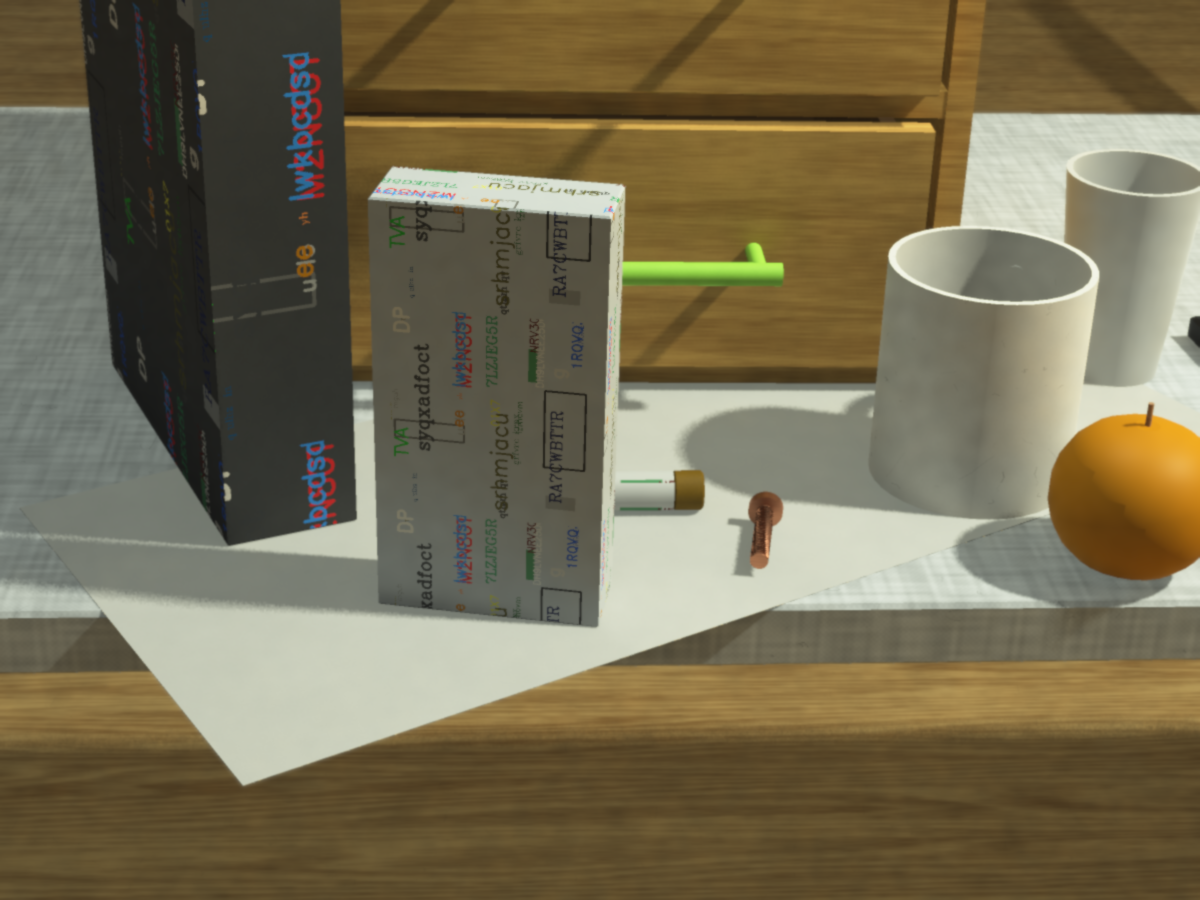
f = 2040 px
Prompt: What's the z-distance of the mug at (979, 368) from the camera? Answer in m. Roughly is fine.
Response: Around 0.88 metres

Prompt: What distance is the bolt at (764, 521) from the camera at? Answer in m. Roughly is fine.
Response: Around 0.88 metres

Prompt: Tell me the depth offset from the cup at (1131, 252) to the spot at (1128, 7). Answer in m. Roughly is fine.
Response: Around 3.75 metres

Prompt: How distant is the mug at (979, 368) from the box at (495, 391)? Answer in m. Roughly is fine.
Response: Around 0.22 metres

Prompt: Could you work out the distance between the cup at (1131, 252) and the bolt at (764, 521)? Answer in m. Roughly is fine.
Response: Around 0.25 metres

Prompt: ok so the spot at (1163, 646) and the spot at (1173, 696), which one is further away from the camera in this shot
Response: The spot at (1173, 696)

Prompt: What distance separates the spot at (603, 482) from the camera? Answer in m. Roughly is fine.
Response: Around 0.79 metres

